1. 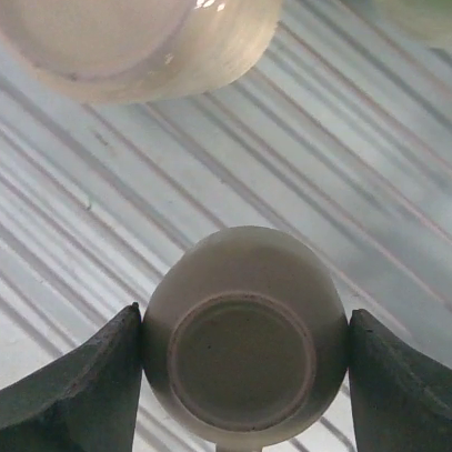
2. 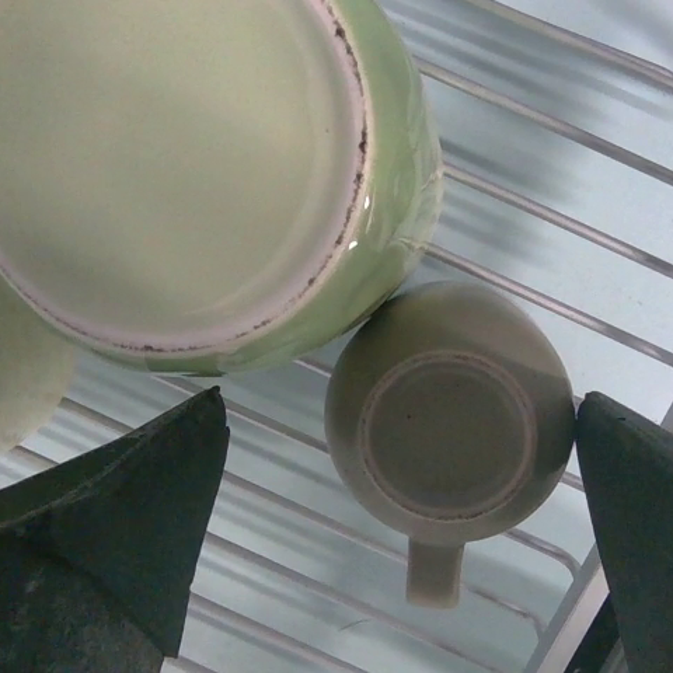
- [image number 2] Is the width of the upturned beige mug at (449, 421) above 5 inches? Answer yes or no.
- no
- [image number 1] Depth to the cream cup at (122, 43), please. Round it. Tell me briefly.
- Seen from the camera, the cream cup at (122, 43) lies at a depth of 6 inches.
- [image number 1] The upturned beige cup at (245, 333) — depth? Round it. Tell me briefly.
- The distance from the camera to the upturned beige cup at (245, 333) is 5 inches.
